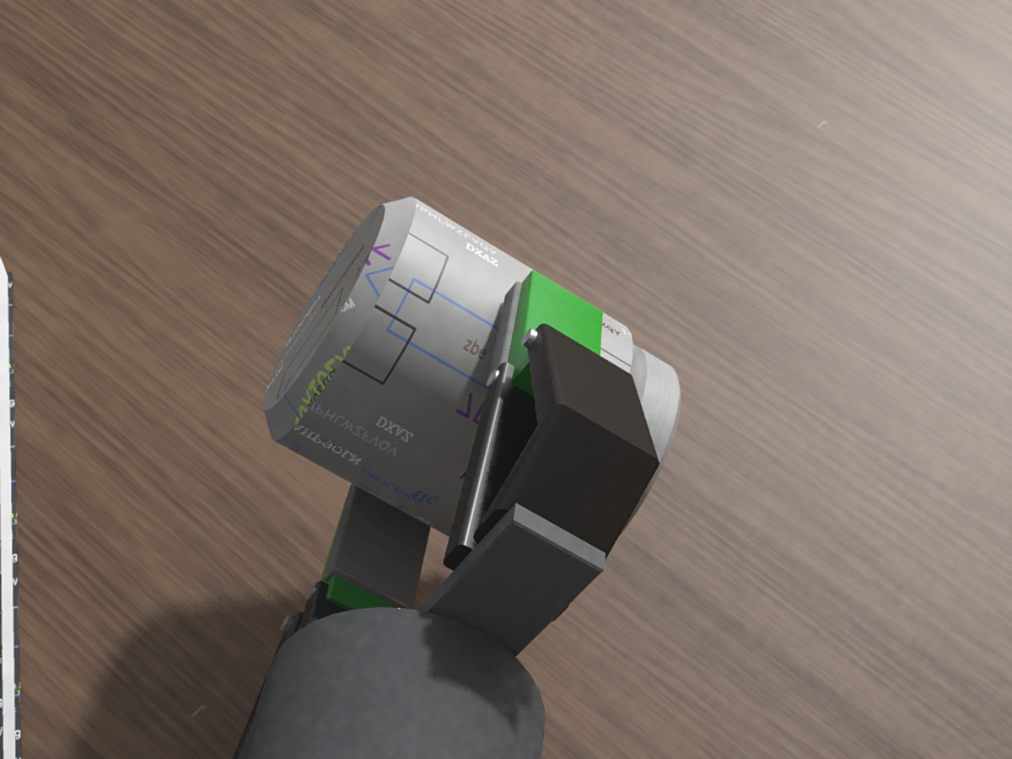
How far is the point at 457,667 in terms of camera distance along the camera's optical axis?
1.078 ft

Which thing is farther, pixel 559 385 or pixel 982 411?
pixel 982 411

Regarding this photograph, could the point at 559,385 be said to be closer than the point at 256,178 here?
Yes

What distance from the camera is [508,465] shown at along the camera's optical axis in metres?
0.356

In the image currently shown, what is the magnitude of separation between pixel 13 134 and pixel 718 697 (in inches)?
13.27

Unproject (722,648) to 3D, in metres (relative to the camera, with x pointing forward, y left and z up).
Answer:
(0.490, -0.067, -0.083)

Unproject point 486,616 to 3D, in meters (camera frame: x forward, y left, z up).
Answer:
(0.338, 0.004, -0.050)

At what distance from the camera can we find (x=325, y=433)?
1.356 ft

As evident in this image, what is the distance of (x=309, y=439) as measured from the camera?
41.8 cm

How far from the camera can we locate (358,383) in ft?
1.324

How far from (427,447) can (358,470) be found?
22 millimetres

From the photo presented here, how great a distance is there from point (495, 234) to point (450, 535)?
0.255m

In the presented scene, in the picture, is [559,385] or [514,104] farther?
[514,104]

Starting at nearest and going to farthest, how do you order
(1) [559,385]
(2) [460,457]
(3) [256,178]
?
(1) [559,385], (2) [460,457], (3) [256,178]

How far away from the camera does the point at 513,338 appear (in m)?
0.392

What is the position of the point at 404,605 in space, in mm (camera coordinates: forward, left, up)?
(435, 28, -62)

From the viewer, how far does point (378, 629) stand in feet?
1.091

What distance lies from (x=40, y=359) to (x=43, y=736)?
0.451 feet

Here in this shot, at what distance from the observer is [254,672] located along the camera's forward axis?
0.482 metres

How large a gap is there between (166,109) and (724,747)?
322 mm

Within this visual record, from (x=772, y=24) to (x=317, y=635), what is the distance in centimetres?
39.8

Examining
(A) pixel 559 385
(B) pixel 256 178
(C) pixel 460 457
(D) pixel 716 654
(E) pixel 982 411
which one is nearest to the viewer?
(A) pixel 559 385

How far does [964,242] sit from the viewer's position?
23.06 inches
